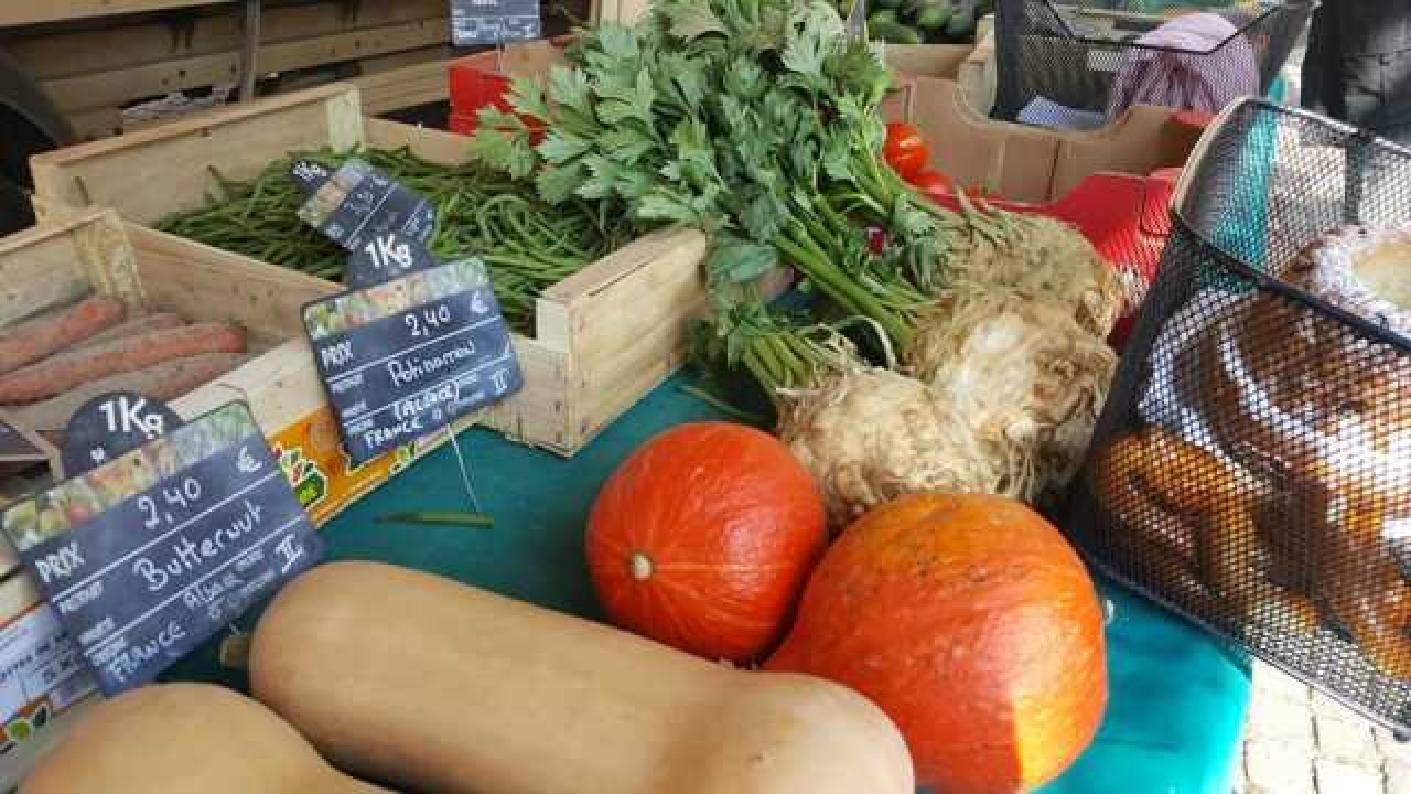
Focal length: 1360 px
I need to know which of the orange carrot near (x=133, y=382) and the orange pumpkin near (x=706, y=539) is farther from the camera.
the orange carrot
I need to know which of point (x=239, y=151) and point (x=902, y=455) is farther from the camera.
point (x=239, y=151)
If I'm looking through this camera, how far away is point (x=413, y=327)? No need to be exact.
approximately 91 cm
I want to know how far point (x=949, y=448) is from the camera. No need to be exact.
approximately 90 cm
